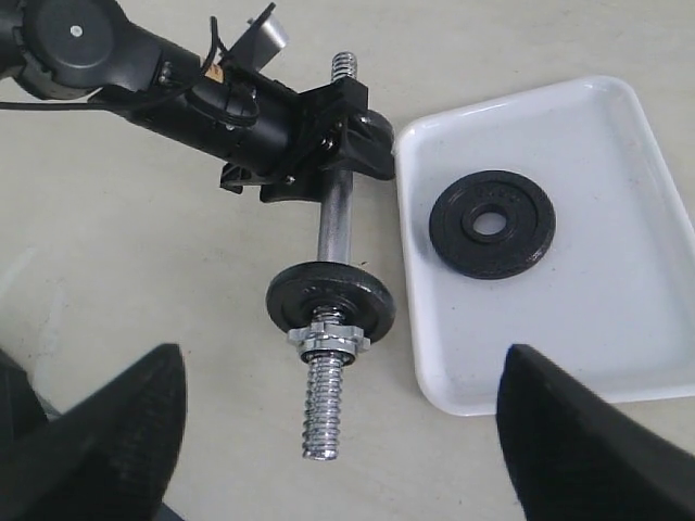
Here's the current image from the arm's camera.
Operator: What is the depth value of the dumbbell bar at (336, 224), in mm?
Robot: 340
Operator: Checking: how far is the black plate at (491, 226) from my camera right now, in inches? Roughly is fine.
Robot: 16
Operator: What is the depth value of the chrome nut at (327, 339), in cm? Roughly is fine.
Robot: 28
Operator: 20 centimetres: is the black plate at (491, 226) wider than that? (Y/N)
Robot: N
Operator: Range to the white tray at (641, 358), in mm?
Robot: 344
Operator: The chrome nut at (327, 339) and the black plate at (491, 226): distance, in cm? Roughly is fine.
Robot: 19
